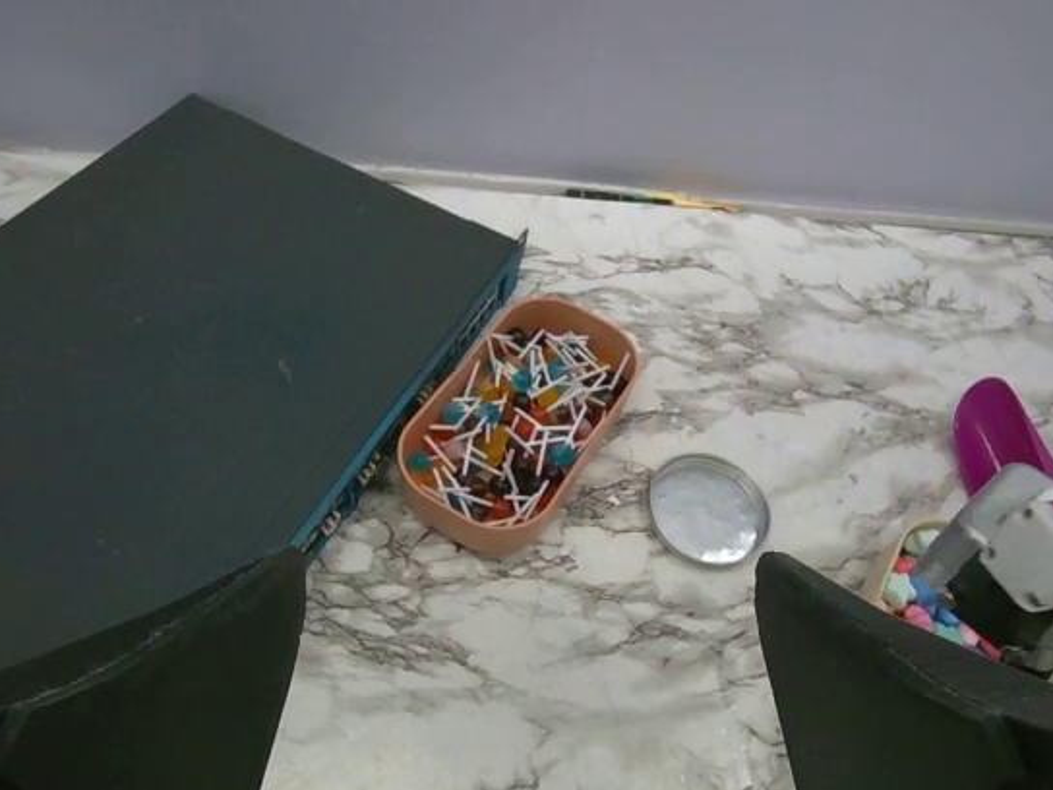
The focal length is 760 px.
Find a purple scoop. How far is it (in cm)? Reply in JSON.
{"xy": [993, 430], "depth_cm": 55.3}
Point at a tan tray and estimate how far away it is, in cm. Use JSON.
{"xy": [610, 343], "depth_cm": 54.0}
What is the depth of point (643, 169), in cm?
68.7
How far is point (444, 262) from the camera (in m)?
0.538
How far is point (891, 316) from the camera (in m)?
0.660
